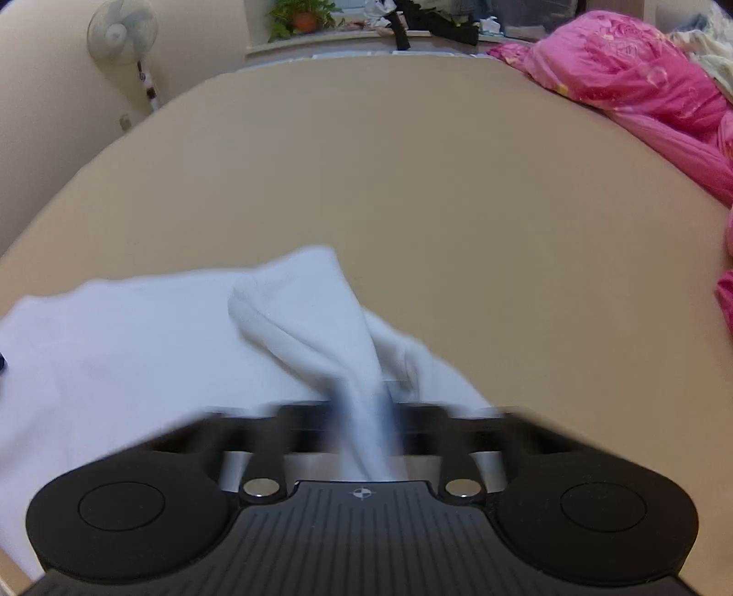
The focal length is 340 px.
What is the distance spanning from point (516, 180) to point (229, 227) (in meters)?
0.29

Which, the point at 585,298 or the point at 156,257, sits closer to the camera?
the point at 585,298

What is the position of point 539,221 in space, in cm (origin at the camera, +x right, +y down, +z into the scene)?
(15.6, -8.1, 27.4)

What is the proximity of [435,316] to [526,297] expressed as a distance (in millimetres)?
68

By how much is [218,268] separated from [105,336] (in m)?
0.11

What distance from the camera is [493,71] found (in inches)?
29.47

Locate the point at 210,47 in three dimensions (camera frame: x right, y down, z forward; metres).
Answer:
(-0.843, -1.421, 1.303)

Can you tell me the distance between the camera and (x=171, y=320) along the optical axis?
0.633ft

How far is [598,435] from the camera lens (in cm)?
15.1

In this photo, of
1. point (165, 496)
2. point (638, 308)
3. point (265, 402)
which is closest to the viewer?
point (165, 496)

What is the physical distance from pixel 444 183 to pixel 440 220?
0.220 feet

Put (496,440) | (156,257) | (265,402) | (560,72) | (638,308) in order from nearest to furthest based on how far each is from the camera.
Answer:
(496,440)
(265,402)
(638,308)
(156,257)
(560,72)

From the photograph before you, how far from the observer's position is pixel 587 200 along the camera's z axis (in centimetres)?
29.8

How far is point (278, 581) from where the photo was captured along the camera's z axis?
0.04 meters

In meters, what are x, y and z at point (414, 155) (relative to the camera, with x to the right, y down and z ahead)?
(0.055, -0.179, 0.365)

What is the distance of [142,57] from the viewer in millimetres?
1137

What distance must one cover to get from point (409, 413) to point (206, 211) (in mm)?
316

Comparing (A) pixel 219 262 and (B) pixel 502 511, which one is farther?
(A) pixel 219 262

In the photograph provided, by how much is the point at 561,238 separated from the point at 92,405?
0.37m

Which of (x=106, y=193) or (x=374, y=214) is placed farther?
(x=106, y=193)

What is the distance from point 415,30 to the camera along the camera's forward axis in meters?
1.26

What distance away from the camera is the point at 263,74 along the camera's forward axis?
873mm

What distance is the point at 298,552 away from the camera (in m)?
0.04
